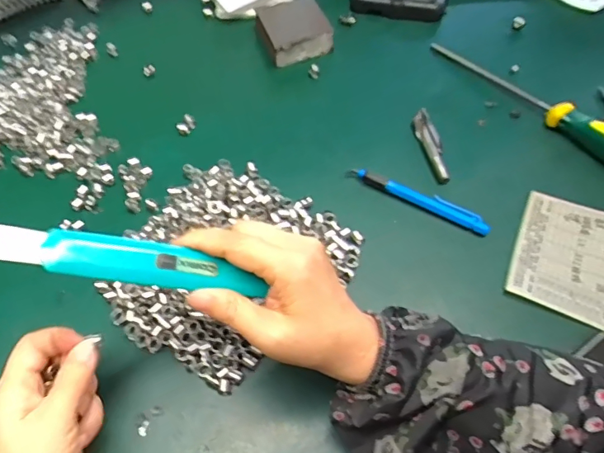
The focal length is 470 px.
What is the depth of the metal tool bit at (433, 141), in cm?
43.6
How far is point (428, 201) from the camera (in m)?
0.40
